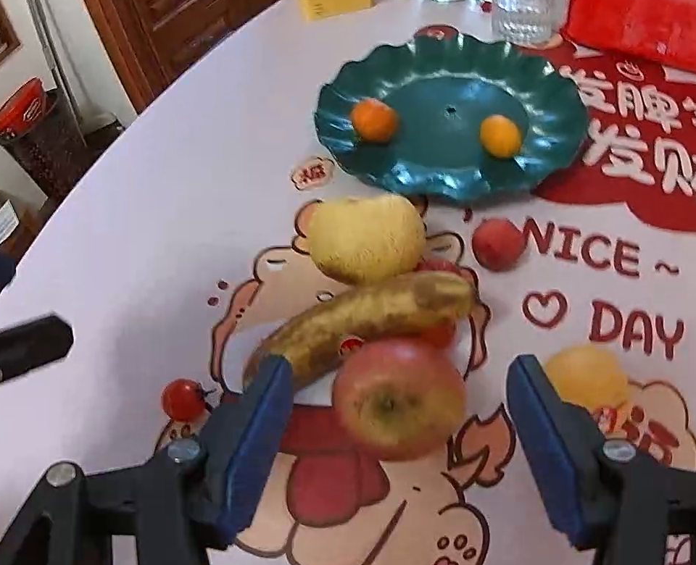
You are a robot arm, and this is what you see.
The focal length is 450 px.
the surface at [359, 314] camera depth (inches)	9.3
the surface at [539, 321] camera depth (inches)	10.3
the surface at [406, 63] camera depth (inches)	16.3
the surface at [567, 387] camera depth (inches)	7.7
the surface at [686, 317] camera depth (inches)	9.4
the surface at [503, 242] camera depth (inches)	10.4
